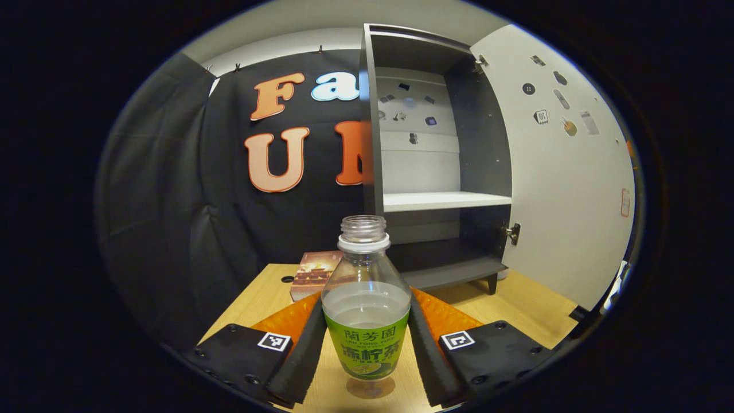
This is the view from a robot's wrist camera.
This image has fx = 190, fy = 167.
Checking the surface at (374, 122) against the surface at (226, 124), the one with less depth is the surface at (374, 122).
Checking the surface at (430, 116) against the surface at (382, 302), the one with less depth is the surface at (382, 302).
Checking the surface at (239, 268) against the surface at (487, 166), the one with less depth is the surface at (487, 166).
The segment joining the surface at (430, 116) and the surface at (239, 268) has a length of 122.1 centimeters.
